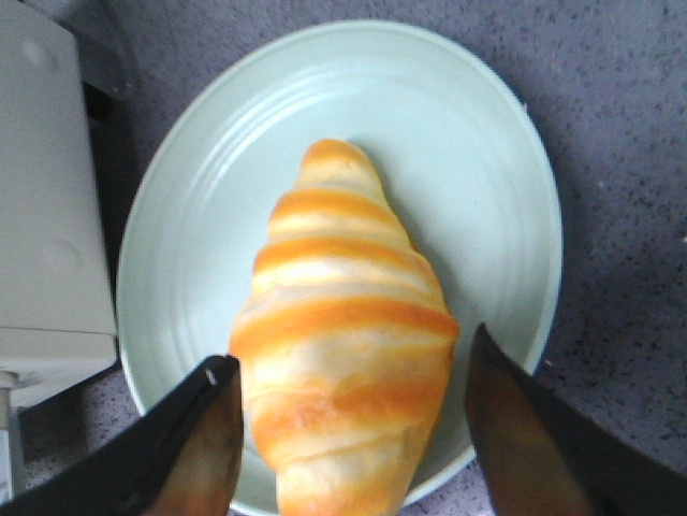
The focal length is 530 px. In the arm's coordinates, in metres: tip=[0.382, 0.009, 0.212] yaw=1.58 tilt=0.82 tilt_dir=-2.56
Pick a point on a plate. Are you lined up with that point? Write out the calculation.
Plate: pixel (452, 140)
Going straight down, the gripper lands at: (437, 394)
Error right in the image ≈ 0.002 m
Error up in the image ≈ 0.097 m
Image right, in the arm's axes = (cos(yaw), sin(yaw)) = (cos(1.58), sin(1.58)) = (-0.009, 1.000)
Image up, in the arm's axes = (-sin(yaw), cos(yaw)) = (-1.000, -0.009)
Move = error right × image right + error up × image up = 0.002 × (-0.009, 1.000) + 0.097 × (-1.000, -0.009) = (-0.097, 0.001) m
Goal = tip + move = (0.382, 0.009) + (-0.097, 0.001) = (0.285, 0.010) m
Distance to move = √((-0.097)² + 0.001²) = 0.097 m
Lined up (within 0.02 m)? 0.097 ≥ 0.02, so no
